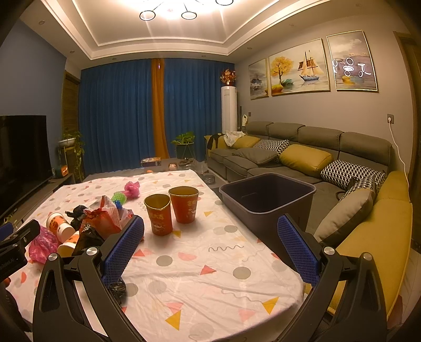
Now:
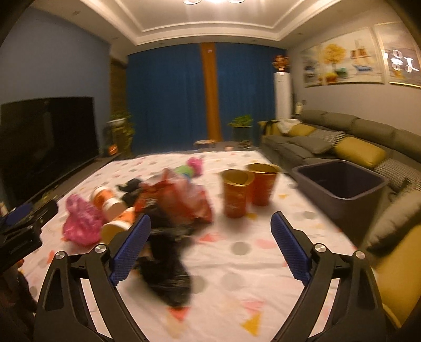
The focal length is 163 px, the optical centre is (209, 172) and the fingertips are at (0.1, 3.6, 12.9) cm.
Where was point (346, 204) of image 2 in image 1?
[263, 218]
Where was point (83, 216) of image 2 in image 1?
[43, 240]
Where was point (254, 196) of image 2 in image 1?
[178, 215]
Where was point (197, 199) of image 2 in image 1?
[126, 222]
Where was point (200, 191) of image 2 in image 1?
[128, 215]
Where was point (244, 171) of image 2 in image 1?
[167, 194]
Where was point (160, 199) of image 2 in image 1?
[97, 223]
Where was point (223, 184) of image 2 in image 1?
[148, 208]
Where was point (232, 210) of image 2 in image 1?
[157, 229]
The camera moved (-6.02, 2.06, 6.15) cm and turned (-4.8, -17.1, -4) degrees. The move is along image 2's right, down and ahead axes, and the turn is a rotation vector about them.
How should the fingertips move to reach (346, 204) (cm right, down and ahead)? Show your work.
Same point in image 1: (263, 218)
Lens distortion: too large to triangulate
Depth by eye ≈ 21.5 cm
Right of the camera ≈ 25.2 cm
Down from the camera ≈ 6.0 cm
Offset = (right, down, depth) - fingertips = (25.2, 6.0, 21.5) - (0.1, 3.6, 12.9) = (25.1, 2.4, 8.6) cm
Between the fingers? no
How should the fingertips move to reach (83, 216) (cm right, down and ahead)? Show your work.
Same point in image 1: (43, 240)
Lens distortion: too large to triangulate
Depth by eye ≈ 23.4 cm
Right of the camera ≈ -24.1 cm
Down from the camera ≈ 8.6 cm
Offset = (right, down, depth) - fingertips = (-24.1, 8.6, 23.4) - (0.1, 3.6, 12.9) = (-24.2, 5.0, 10.5) cm
Between the fingers? no
